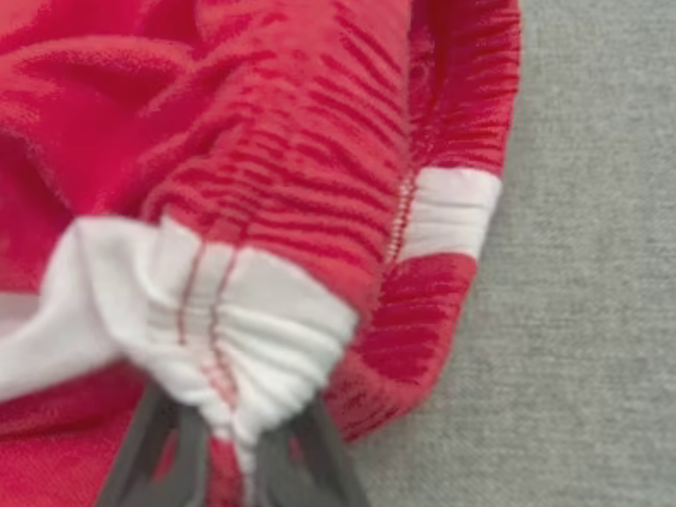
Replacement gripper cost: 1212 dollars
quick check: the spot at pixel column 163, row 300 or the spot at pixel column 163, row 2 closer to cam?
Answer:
spot at pixel column 163, row 300
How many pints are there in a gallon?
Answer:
8 pints
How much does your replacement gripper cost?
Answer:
The replacement gripper costs 1212 dollars.
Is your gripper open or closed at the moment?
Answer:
It looks closed, with its fingers pinching the fabric between them.
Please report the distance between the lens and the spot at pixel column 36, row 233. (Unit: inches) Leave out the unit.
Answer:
4.3
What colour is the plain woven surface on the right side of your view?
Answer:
Grey
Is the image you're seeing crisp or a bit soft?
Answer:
It is a bit soft, with fine details looking blurred.
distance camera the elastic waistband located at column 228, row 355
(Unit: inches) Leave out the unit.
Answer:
3.5
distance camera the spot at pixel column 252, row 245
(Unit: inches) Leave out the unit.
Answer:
3.6
